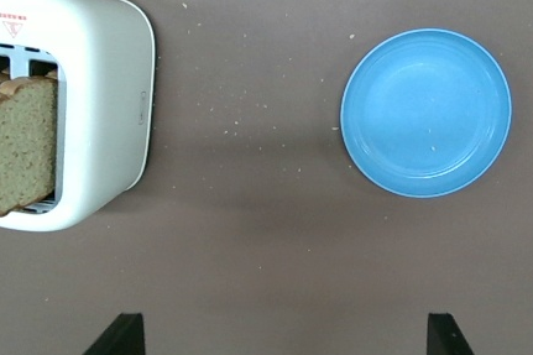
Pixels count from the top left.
The breadth of the blue plate at pixel <428, 102> is about 0.200m.
Out of the blue plate at pixel <428, 102> and the toaster at pixel <82, 31>, closest to the camera is the toaster.
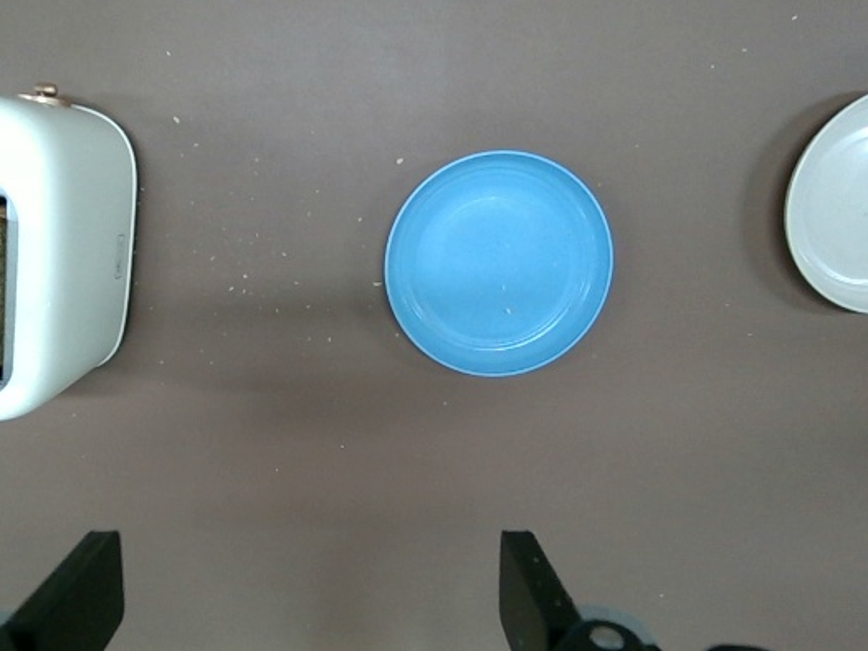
Out of the blue plate at pixel <501, 245> and the toaster at pixel <38, 154>, closest to the camera is the toaster.
